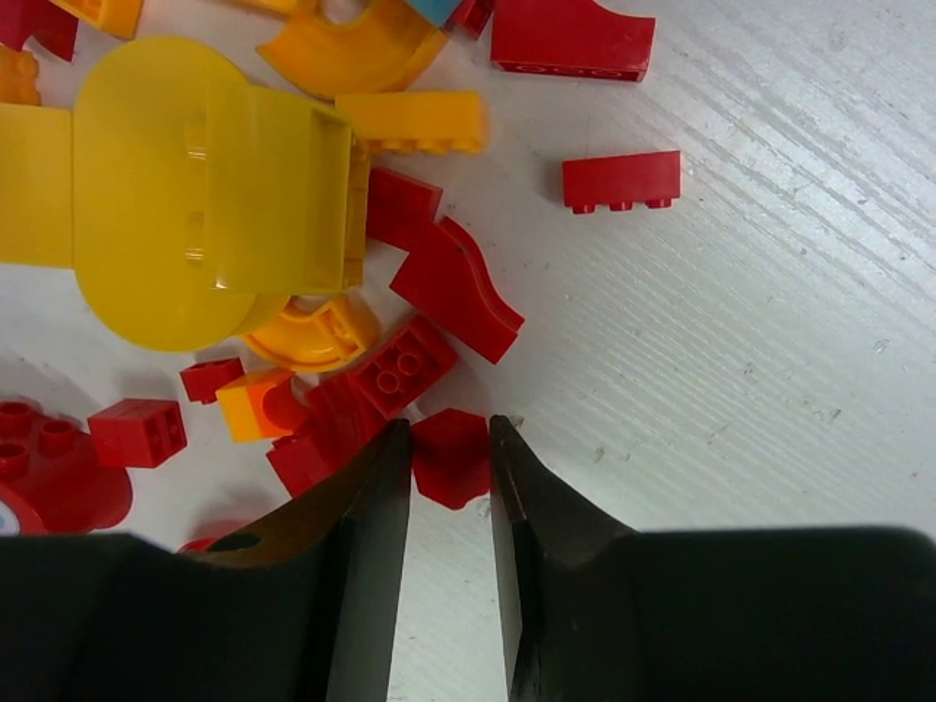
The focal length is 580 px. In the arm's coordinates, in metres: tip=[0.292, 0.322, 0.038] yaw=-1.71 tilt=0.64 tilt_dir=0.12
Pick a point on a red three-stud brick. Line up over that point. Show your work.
Red three-stud brick: pixel (622, 179)
Going straight down, the gripper lands at: (450, 429)
Offset right in the picture ~ 0.039 m
Offset up in the picture ~ 0.061 m
Picture right, in the arm's axes = (cos(yaw), sin(yaw)) = (cos(-1.71), sin(-1.71)) = (-0.139, -0.990)
Picture up, in the arm's axes = (-sin(yaw), cos(yaw)) = (0.990, -0.139)
Move = offset right * picture right + offset up * picture up = 0.039 * (-0.139, -0.990) + 0.061 * (0.990, -0.139) = (0.055, -0.047) m
Goal = tip + move = (0.292, 0.322) + (0.055, -0.047) = (0.347, 0.275) m
Length of the move = sqrt(0.055**2 + (-0.047)**2) = 0.072 m
Lined up to begin with (within 0.02 m)? 0.072 >= 0.02, so no
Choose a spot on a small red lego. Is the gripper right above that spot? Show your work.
Small red lego: pixel (451, 465)
Going straight down, the gripper lands at: (450, 429)
Offset right in the picture ~ 0.001 m
Offset up in the picture ~ -0.007 m
Picture right, in the arm's axes = (cos(yaw), sin(yaw)) = (cos(-1.71), sin(-1.71)) = (-0.139, -0.990)
Picture up, in the arm's axes = (-sin(yaw), cos(yaw)) = (0.990, -0.139)
Move = offset right * picture right + offset up * picture up = 0.001 * (-0.139, -0.990) + (-0.007) * (0.990, -0.139) = (-0.007, 0.000) m
Goal = tip + move = (0.292, 0.322) + (-0.007, 0.000) = (0.285, 0.322) m
Length of the move = sqrt((-0.007)**2 + 0.000**2) = 0.007 m
Lined up (within 0.02 m)? 0.007 < 0.02, so yes
